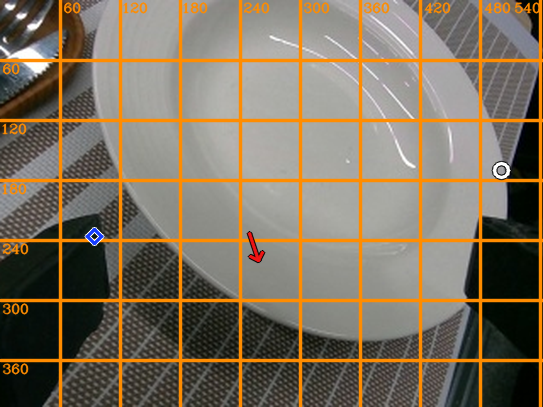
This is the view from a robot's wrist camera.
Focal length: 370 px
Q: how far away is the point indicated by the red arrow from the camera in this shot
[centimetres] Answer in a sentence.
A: I'd estimate 13.6cm.
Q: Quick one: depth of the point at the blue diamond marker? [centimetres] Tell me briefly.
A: 7.9cm.
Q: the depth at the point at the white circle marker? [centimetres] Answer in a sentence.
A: That's 20.5cm.
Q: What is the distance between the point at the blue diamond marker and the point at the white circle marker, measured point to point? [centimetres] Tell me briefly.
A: Just about 20.8cm.
